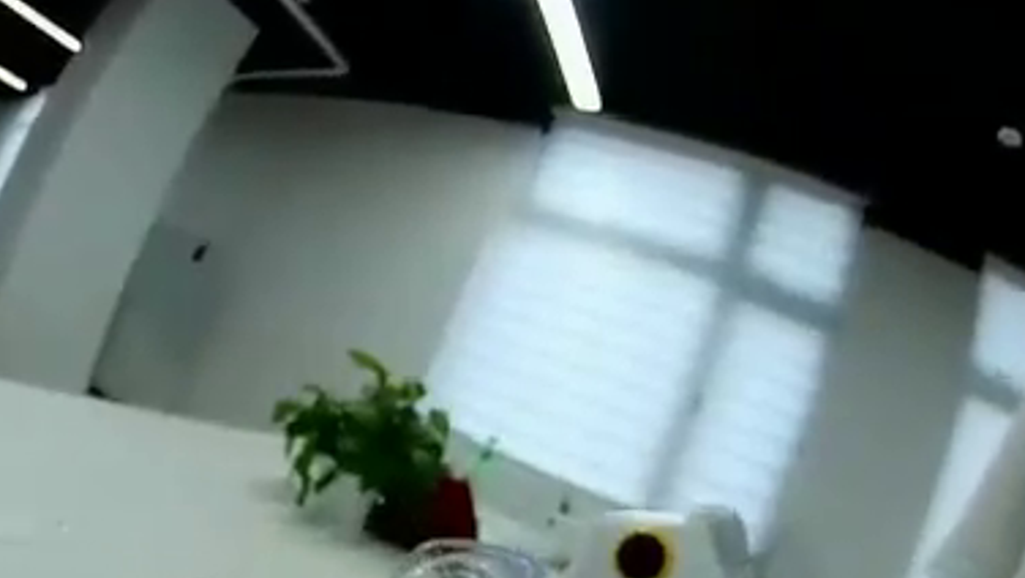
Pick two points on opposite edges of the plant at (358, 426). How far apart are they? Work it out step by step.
Physical span: about 37.3 cm
Edge pixels: (282, 426), (448, 426)
Apparent span = 448 - 282 = 166 px
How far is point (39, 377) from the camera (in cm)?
239.2
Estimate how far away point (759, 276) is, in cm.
245.7
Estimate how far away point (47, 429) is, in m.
0.82
